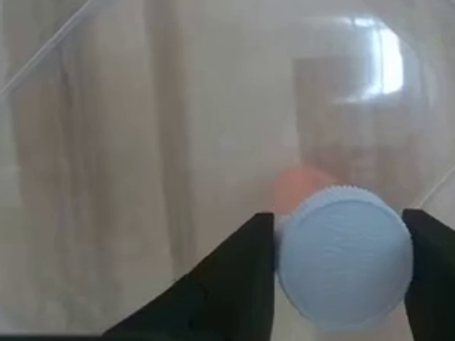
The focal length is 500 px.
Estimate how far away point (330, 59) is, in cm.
16.1
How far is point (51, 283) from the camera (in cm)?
15.9
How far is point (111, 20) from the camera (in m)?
0.156
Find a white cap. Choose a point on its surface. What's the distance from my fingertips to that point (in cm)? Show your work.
Where the fingertips would meet: at (332, 227), depth ≈ 10.9 cm
White cap: at (344, 258), depth ≈ 9.4 cm
Ahead = object depth − fingertip depth = 9.4 − 10.9 = -1.5 cm
Right of the fingertips ≈ 0.1 cm
Down from the fingertips ≈ 0.3 cm
Total distance = √(ahead² + right² + down²) = √((-1.5)² + 0.1² + 0.3²) = 1.5 cm
